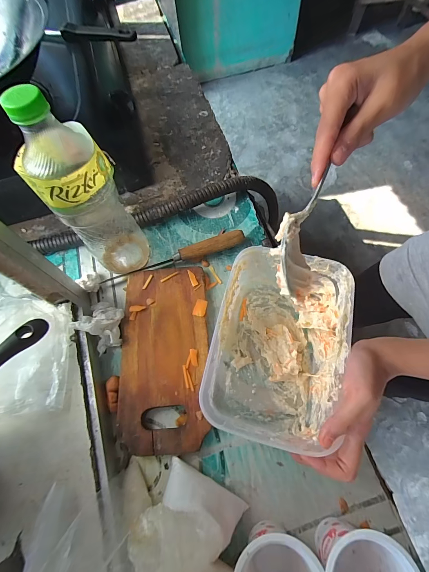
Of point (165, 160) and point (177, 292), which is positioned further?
point (165, 160)

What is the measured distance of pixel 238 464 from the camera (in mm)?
305

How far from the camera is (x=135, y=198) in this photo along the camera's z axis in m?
0.46

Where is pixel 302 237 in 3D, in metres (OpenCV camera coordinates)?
(0.395, -0.218, 1.234)

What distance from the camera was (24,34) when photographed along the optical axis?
0.41 metres

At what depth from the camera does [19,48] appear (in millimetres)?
419

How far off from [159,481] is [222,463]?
7.3 cm

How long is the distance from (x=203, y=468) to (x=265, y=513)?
0.08 m

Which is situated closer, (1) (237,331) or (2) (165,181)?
(1) (237,331)

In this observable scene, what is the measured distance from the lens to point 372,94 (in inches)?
8.16

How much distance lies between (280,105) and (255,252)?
5.842 feet

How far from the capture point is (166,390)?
13.02 inches

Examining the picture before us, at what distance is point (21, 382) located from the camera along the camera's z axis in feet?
1.05

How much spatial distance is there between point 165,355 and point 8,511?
0.22 m

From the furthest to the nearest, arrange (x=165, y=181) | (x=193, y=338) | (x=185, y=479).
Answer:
(x=165, y=181), (x=193, y=338), (x=185, y=479)

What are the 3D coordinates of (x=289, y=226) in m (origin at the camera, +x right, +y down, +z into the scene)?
(0.056, -0.045, 0.204)

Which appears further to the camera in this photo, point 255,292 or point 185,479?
point 255,292

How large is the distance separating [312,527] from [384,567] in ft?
0.21

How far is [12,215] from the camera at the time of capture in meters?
0.44

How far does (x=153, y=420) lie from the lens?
0.33 metres

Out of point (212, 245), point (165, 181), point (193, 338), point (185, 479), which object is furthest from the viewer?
point (165, 181)

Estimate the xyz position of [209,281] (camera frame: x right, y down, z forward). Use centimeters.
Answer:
(-0.7, -0.6, 40.1)

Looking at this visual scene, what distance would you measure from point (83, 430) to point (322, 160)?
1.144ft
